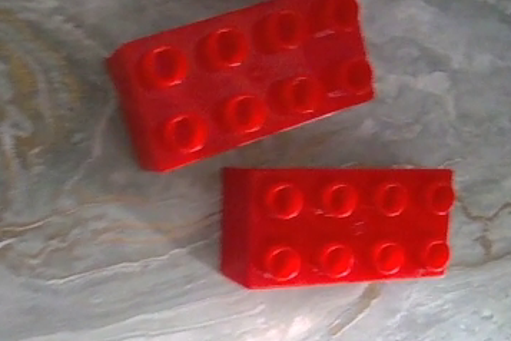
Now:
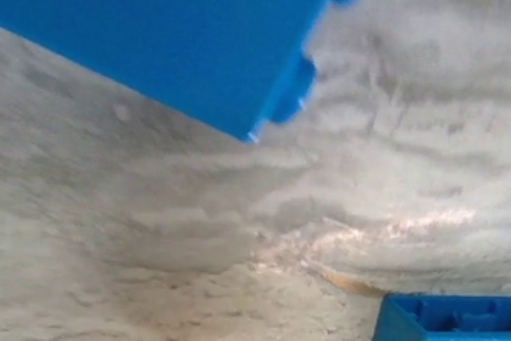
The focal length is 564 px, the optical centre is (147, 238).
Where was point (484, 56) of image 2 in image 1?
out of view
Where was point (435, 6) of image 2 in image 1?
out of view
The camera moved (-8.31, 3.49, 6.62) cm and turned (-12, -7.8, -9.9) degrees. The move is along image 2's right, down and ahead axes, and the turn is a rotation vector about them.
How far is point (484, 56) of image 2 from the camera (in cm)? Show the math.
Match in image 1: out of view, so can't triangulate
Estimated depth ~ 9.7 cm
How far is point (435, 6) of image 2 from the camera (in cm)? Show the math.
Match in image 1: out of view, so can't triangulate
Estimated depth ~ 9.3 cm
